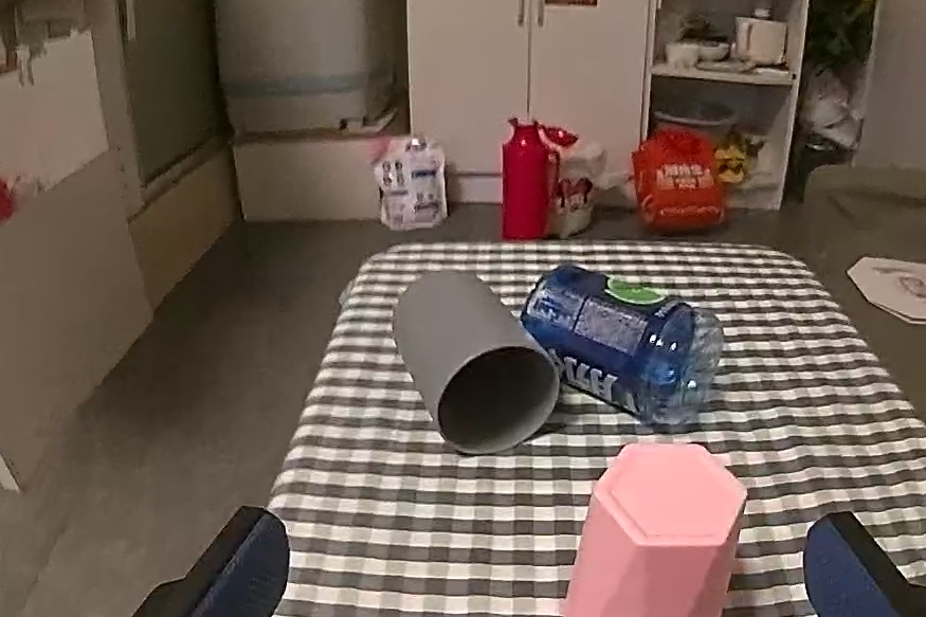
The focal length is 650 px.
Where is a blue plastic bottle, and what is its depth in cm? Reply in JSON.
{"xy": [623, 341], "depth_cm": 36.2}
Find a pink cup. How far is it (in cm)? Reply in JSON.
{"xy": [653, 566], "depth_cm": 19.8}
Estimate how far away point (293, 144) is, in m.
1.790
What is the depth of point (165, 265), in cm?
150.0
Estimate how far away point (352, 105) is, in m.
1.743
